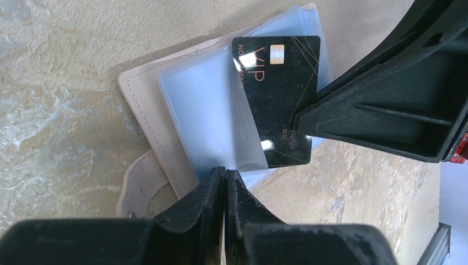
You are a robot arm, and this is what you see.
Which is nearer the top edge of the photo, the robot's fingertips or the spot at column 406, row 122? the spot at column 406, row 122
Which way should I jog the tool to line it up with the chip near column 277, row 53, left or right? right
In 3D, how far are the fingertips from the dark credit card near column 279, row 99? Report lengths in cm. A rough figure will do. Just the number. 6
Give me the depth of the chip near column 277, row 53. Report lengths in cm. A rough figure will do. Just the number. 14
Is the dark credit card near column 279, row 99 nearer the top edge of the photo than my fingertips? yes
